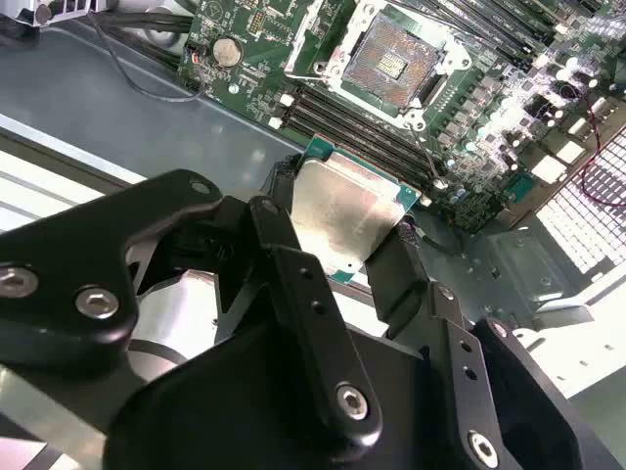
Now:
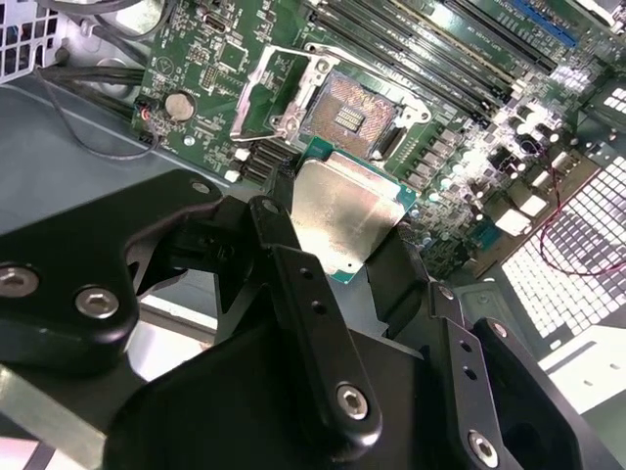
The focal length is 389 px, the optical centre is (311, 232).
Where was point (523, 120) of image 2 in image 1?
[562, 66]
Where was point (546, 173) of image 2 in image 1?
[583, 120]
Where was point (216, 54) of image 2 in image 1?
out of view
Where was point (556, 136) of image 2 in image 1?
[594, 82]
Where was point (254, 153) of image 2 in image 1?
[298, 100]
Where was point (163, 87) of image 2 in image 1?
[211, 33]
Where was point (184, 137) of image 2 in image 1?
[228, 85]
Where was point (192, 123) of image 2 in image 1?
[237, 71]
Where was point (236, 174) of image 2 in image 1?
[279, 121]
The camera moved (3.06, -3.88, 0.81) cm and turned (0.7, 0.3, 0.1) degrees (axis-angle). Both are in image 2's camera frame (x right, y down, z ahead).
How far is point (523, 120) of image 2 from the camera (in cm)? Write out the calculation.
In image 1: (562, 66)
Lens distortion: small
With the camera's turn undone = (562, 66) rotated by (-0.7, -0.3, -0.1) degrees = (558, 72)
Disparity in y = 72 − 120 = -48 px
Pixels from centre = 72 − 232 = -160 px
Depth = (focal length × move down − pixels from centre × move ahead) ÷ disparity = (389 × (-3.88) − (-160) × 0.81) ÷ (-48) = (-1509.32 − (-129.6)) ÷ (-48) = -1379.72 ÷ (-48) = 28.7 cm
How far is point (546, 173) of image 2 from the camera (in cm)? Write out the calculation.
In image 1: (583, 120)
Lens distortion: small
With the camera's turn undone = (583, 120) rotated by (-0.7, -0.3, -0.1) degrees = (579, 125)
Disparity in y = 125 − 173 = -48 px
Pixels from centre = 125 − 232 = -107 px
Depth = (focal length × move down − pixels from centre × move ahead) ÷ disparity = (389 × (-3.88) − (-107) × 0.81) ÷ (-48) = (-1509.32 − (-86.67)) ÷ (-48) = -1422.65 ÷ (-48) = 29.6 cm
